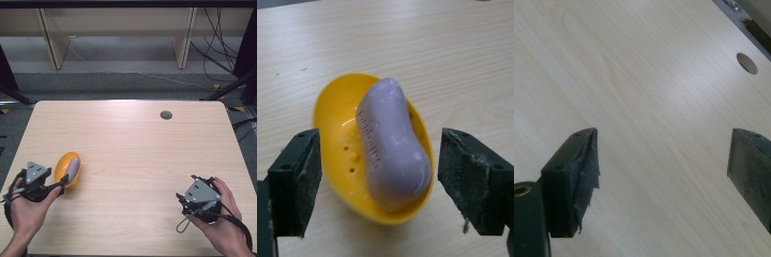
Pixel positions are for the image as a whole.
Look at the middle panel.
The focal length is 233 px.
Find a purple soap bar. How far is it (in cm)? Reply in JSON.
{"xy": [392, 145], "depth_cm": 13.2}
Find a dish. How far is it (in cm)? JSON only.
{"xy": [342, 145], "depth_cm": 18.6}
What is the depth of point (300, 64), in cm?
29.6
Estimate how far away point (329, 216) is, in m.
0.18
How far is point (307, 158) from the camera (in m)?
0.08
